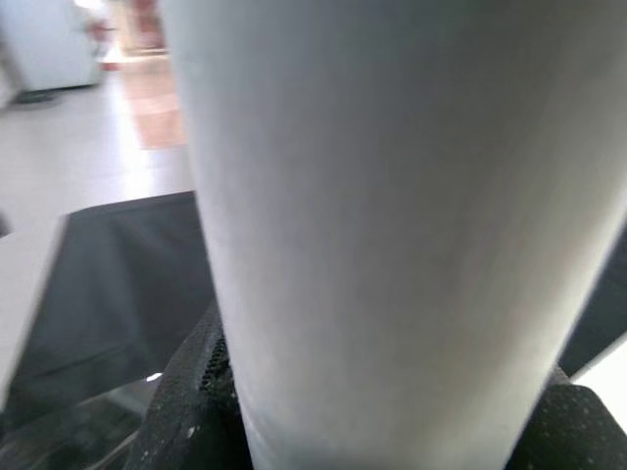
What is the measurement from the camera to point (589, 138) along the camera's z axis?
0.134 ft

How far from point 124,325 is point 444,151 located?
0.281 m

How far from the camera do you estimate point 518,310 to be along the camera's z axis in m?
0.050

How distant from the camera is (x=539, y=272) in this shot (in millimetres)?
48

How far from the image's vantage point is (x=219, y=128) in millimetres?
44

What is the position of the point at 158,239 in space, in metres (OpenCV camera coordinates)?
(-0.140, 0.005, 0.347)

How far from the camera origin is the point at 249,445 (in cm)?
6.5

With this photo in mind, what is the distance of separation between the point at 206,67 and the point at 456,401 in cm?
5.4

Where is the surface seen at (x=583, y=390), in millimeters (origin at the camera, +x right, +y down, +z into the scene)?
(45, 26, 67)

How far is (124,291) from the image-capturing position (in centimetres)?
29.6

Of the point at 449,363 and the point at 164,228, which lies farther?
the point at 164,228

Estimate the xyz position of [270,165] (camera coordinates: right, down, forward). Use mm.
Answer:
(-5, -7, 44)

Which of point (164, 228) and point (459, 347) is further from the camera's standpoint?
point (164, 228)

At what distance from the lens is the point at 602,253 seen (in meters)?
0.051

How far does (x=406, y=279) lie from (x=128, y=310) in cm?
28.0

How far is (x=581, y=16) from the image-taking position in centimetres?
3.6

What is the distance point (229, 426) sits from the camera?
6.4 cm

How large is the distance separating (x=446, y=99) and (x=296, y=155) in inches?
0.63

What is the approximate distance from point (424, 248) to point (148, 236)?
0.346 meters

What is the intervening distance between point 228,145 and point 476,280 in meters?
0.033

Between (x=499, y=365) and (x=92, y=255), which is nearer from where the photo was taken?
(x=499, y=365)
